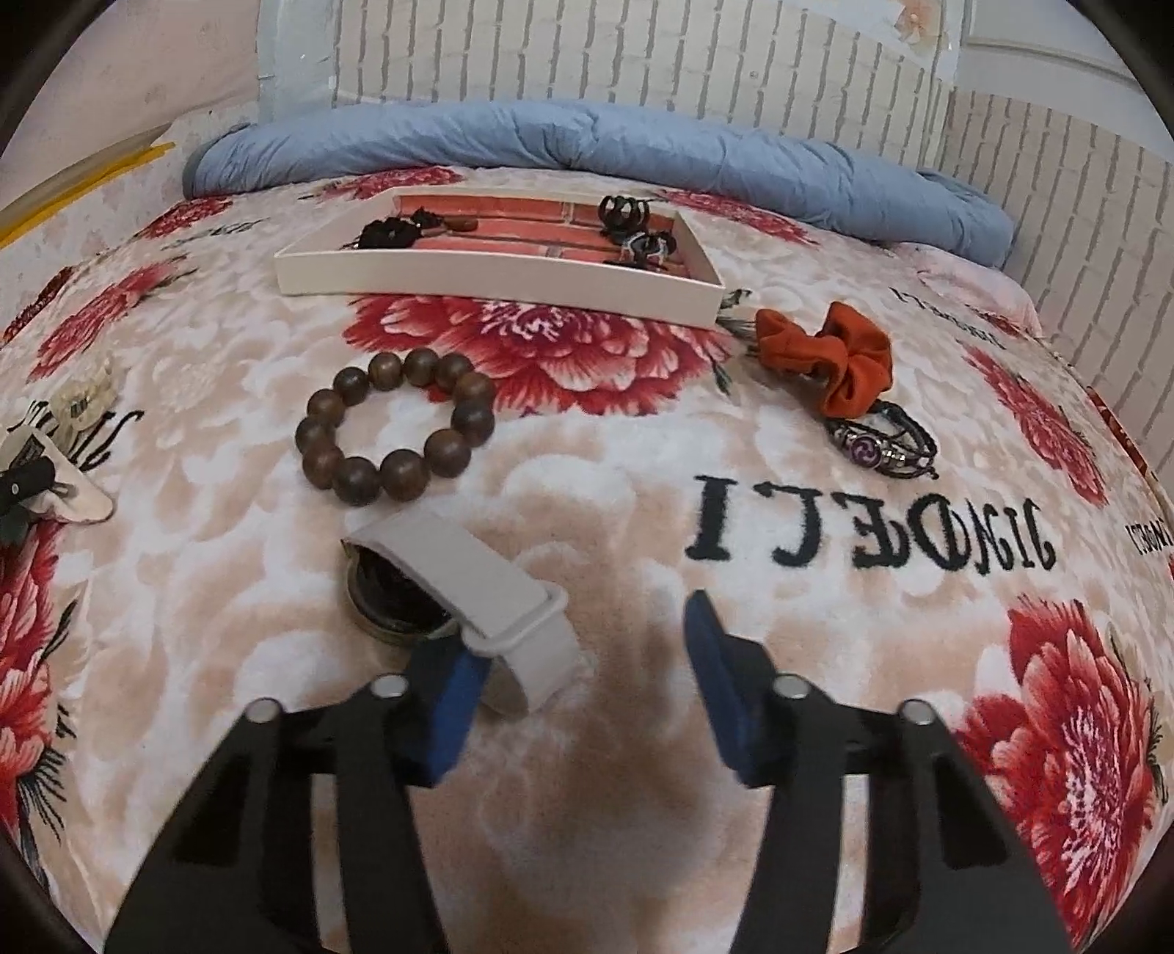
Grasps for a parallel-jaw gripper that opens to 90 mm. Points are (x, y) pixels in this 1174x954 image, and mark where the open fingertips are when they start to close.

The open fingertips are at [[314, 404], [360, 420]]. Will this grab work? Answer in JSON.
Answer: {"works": true}

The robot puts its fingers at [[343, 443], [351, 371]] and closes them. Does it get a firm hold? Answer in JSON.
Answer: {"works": false, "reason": "finger_hits_object"}

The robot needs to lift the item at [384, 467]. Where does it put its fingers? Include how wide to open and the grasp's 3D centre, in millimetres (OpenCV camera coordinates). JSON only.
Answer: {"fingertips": [[309, 387], [393, 420]], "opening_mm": 65, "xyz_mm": [-118, -38, 196]}

